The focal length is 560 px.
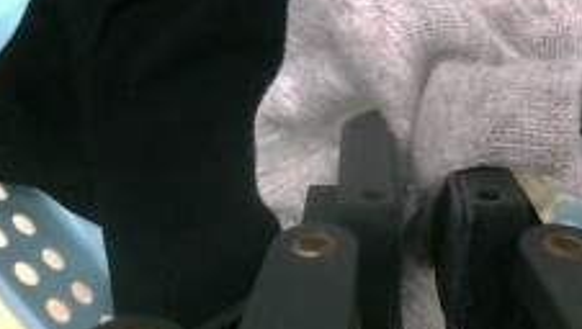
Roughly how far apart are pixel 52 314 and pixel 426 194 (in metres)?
0.14

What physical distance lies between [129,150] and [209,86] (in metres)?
0.04

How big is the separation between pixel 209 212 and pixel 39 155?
0.06 metres

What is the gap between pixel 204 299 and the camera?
20.8 cm

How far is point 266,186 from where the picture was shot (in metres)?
0.14

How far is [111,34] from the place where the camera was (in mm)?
197

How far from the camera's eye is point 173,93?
0.20 metres

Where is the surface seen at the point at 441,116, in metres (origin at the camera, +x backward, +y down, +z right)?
(-0.096, -0.008, 0.027)

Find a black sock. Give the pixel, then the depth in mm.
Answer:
(145, 70), 200 mm

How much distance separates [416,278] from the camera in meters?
0.10

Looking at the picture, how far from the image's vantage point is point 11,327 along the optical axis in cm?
22.5

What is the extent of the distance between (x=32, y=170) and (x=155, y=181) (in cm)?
3.9

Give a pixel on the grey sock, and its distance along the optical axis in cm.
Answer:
[480, 70], 9.8 cm

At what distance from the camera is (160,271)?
205 millimetres

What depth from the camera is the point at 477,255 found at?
0.258 ft

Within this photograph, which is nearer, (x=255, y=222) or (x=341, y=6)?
(x=341, y=6)

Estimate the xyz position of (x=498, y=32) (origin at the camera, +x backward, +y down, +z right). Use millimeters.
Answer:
(-106, -26, 41)

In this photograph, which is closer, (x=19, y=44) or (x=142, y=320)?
(x=142, y=320)

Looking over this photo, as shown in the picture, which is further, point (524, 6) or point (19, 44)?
point (19, 44)
